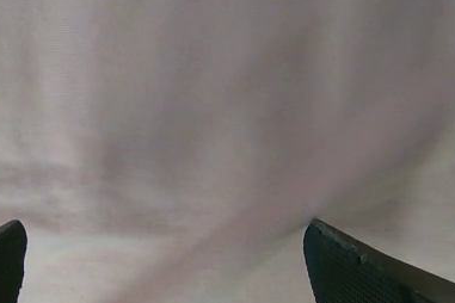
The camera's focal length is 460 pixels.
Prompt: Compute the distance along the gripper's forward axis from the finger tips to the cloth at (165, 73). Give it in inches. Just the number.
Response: 1.7

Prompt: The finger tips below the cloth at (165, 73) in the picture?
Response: Yes

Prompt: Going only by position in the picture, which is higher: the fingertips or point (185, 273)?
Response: The fingertips

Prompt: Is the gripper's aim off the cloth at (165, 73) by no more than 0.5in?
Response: No

